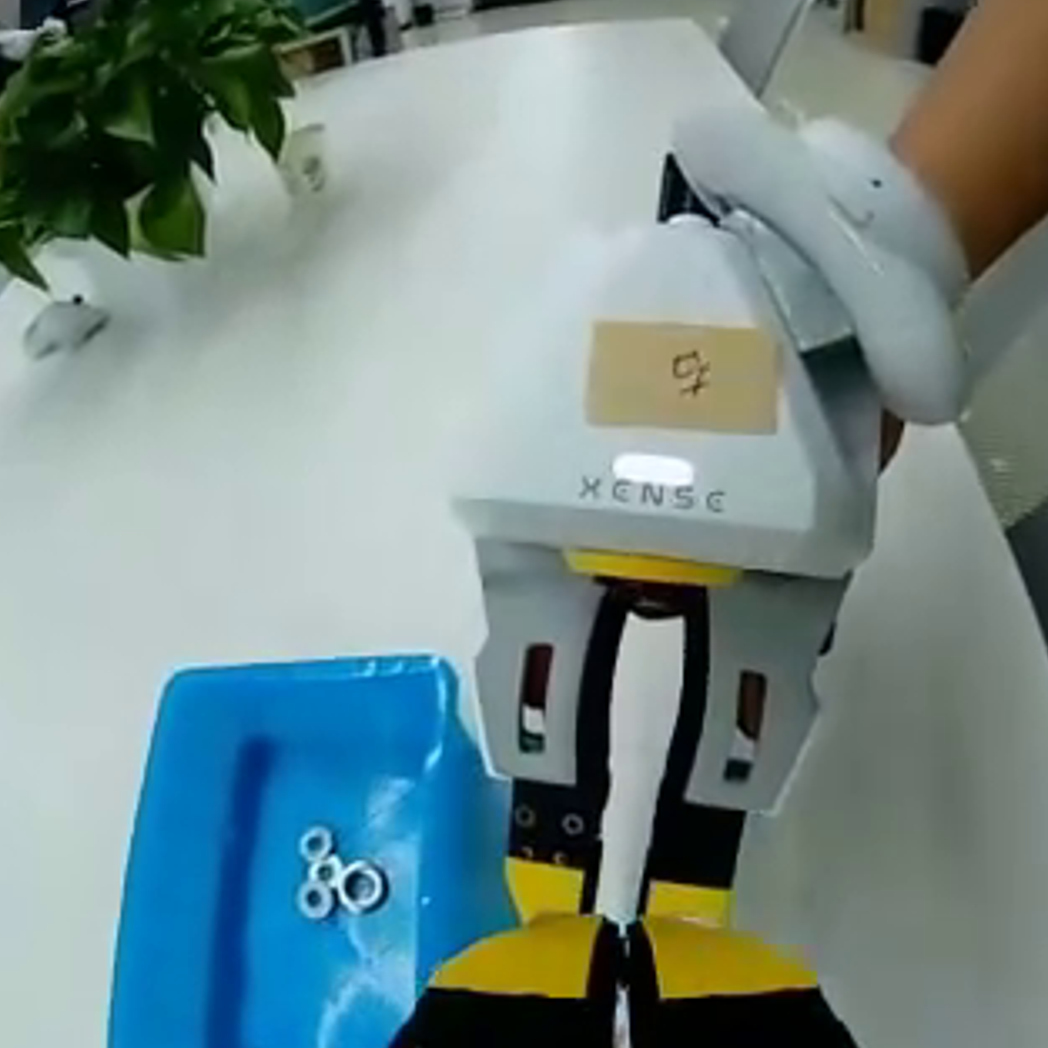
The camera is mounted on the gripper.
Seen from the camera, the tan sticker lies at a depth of 9cm.
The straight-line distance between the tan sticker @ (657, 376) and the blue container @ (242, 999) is 26cm.
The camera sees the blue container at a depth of 21cm.
